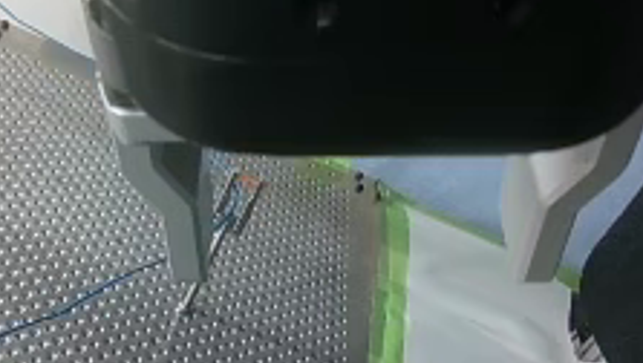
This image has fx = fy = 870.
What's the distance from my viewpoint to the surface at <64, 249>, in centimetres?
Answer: 83.3
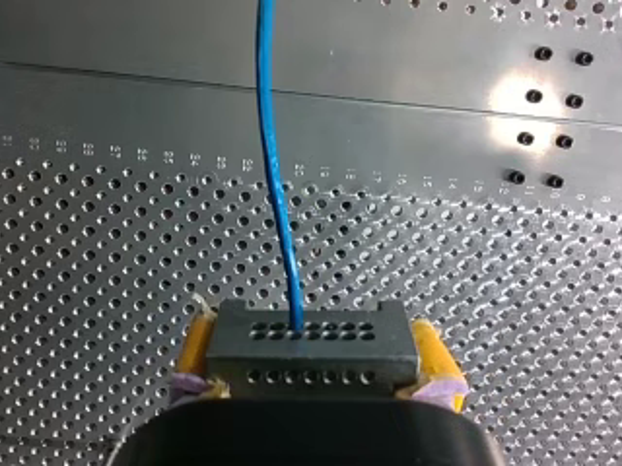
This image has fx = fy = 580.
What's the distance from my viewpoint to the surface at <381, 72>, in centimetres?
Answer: 43.0
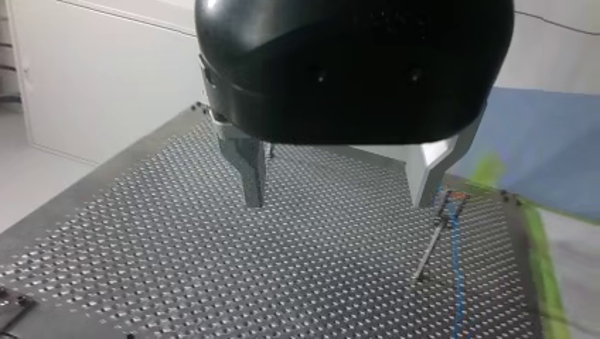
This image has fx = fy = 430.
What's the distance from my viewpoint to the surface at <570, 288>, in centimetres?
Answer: 75.4
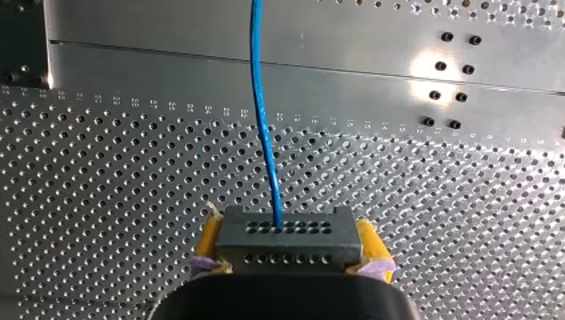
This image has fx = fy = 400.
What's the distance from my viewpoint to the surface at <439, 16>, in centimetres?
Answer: 41.6
